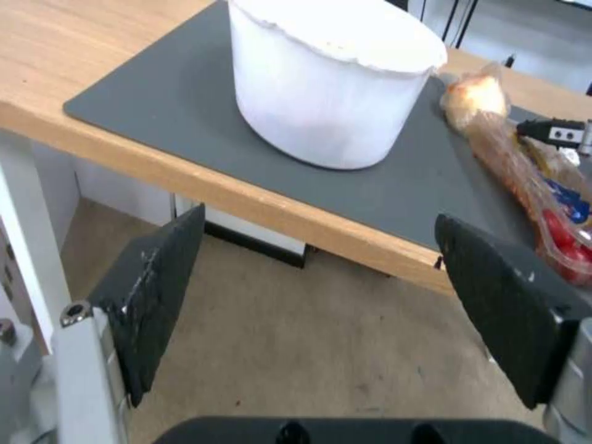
What is the depth value of pixel column 319, row 113?
(A) 169 cm
(B) 48 cm
(C) 90 cm
(D) 26 cm
(D) 26 cm
What is the depth value of pixel column 522, row 371?
(A) 15 cm
(B) 8 cm
(B) 8 cm
What is the depth value of pixel column 330, row 364?
(A) 196 cm
(B) 100 cm
(B) 100 cm
What is the depth value of pixel column 240, row 360?
(A) 35 cm
(B) 96 cm
(C) 158 cm
(D) 58 cm
(B) 96 cm
